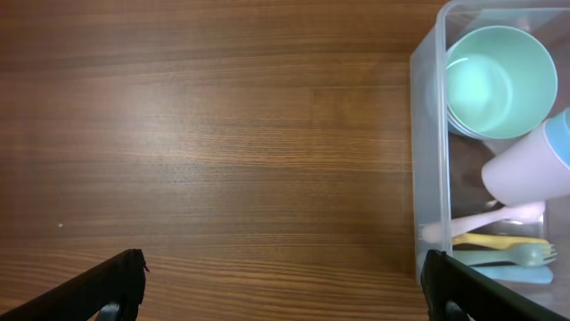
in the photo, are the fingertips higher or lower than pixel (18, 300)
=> higher
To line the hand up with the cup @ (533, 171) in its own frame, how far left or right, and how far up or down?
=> 235 mm to the right / 56 mm down
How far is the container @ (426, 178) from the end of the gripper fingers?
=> 265 mm
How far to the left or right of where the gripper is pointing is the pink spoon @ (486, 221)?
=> 242 mm to the right
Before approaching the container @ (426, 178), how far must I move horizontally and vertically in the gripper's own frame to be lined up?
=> 152 mm to the right / 82 mm down
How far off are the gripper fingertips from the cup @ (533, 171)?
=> 295 mm
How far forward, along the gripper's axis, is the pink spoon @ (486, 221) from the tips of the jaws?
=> 208 mm
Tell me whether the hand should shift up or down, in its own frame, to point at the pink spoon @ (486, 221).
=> down
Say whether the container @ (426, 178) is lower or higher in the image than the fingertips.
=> higher
